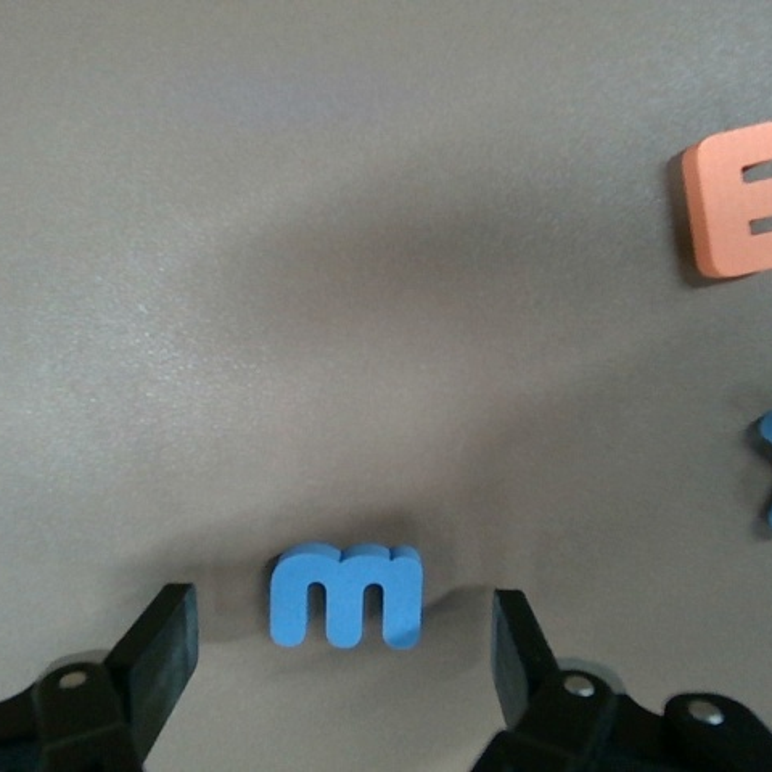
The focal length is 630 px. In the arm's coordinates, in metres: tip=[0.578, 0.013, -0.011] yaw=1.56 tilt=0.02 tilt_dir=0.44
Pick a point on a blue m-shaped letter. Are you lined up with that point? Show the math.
Blue m-shaped letter: pixel (346, 597)
Where the gripper would land: (343, 628)
Error right in the picture ≈ 0.002 m
Error up in the picture ≈ 0.015 m
Picture right, in the arm's axes = (cos(yaw), sin(yaw)) = (cos(1.56), sin(1.56)) = (0.011, 1.000)
Picture up, in the arm's axes = (-sin(yaw), cos(yaw)) = (-1.000, 0.011)
Move = error right × picture right + error up × picture up = 0.002 × (0.011, 1.000) + 0.015 × (-1.000, 0.011) = (-0.015, 0.002) m
New position = tip + move = (0.578, 0.013) + (-0.015, 0.002) = (0.563, 0.015) m
Length of the move = √((-0.015)² + 0.002²) = 0.015 m
Lined up (within 0.02 m)? 0.015 < 0.02, so yes
